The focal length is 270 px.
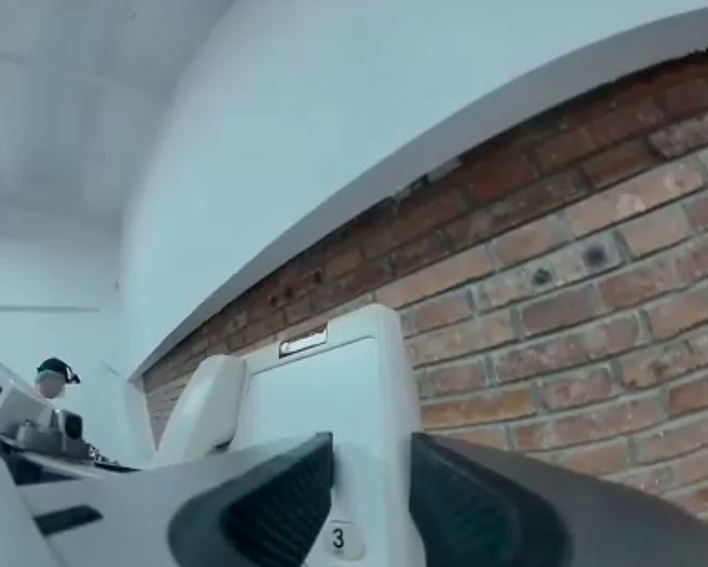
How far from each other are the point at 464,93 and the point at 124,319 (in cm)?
278.0

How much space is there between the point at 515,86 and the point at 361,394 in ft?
1.36

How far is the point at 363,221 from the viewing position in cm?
59.6

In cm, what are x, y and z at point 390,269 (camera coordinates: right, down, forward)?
(7.2, -2.9, 54.4)

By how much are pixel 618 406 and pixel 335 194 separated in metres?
0.56

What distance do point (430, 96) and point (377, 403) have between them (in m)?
0.42

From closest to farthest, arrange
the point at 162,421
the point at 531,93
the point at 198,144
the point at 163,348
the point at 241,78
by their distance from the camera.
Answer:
the point at 531,93, the point at 241,78, the point at 198,144, the point at 163,348, the point at 162,421

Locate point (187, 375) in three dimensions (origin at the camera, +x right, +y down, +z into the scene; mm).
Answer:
(-872, 468, 1269)

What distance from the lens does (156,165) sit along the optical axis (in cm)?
147.9

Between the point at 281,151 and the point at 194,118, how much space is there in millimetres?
863

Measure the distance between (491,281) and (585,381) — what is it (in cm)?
21.3

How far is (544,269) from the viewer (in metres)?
0.37

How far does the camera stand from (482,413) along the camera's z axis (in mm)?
402

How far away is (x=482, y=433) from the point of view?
15.58 inches

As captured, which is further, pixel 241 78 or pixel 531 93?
pixel 241 78

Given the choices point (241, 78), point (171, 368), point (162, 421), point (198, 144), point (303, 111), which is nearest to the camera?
point (303, 111)

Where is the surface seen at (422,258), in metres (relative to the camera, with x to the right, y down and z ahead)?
(0.128, -0.048, 0.500)

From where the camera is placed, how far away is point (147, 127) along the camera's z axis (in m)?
1.75

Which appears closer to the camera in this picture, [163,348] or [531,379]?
[531,379]

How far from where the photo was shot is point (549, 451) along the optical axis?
12.75 inches

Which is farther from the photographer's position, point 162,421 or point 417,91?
point 162,421

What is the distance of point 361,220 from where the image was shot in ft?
1.97

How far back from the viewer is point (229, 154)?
0.75 metres
